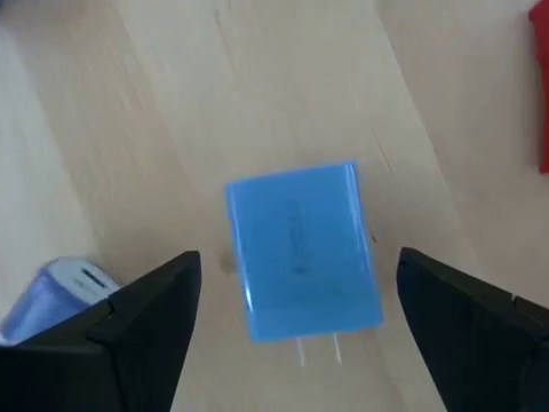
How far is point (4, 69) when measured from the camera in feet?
0.506

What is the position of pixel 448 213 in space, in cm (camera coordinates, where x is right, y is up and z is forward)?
(6.5, -0.3, 14.0)

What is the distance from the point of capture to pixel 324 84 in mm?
142

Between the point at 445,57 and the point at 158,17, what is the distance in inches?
4.43

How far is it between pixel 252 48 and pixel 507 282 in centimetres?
13.1

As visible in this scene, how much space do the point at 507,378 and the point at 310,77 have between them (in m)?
0.114

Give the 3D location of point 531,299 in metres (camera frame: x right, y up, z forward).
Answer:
(0.095, -0.035, 0.138)

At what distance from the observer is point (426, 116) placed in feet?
0.457

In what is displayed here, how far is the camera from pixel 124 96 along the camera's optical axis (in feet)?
0.491

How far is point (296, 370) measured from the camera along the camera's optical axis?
0.483 ft

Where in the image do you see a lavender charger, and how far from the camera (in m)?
[53, 300], 0.123 m

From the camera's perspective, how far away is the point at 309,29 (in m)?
0.142

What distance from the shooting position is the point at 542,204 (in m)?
0.137

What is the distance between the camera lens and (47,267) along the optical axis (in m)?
0.131

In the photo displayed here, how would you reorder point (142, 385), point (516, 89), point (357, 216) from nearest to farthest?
point (142, 385)
point (357, 216)
point (516, 89)

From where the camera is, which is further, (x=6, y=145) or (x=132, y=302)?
(x=6, y=145)

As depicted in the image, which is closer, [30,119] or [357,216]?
[357,216]

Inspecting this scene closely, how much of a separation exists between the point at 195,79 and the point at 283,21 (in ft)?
0.135

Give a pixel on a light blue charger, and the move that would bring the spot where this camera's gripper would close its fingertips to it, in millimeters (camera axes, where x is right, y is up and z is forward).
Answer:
[302,248], offset (0, 5, 5)
